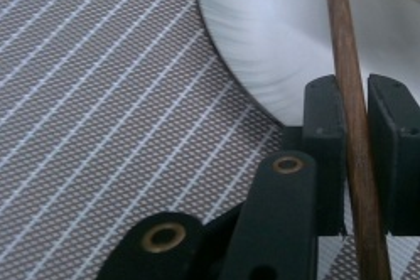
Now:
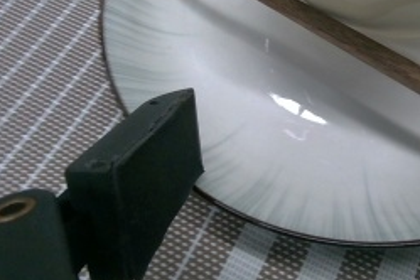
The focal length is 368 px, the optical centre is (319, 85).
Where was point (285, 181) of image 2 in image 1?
hidden
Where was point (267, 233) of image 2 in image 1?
hidden
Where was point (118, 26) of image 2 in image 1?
out of view
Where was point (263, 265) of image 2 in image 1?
hidden
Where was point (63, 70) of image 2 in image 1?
out of view
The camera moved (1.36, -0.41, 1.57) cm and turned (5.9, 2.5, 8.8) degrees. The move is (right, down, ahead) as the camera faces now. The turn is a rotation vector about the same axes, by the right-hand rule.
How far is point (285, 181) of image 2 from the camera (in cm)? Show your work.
Same point in image 1: hidden, so can't triangulate
Estimated depth ~ 11.4 cm
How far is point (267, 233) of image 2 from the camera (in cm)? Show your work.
Same point in image 1: hidden, so can't triangulate
Estimated depth ~ 12.1 cm
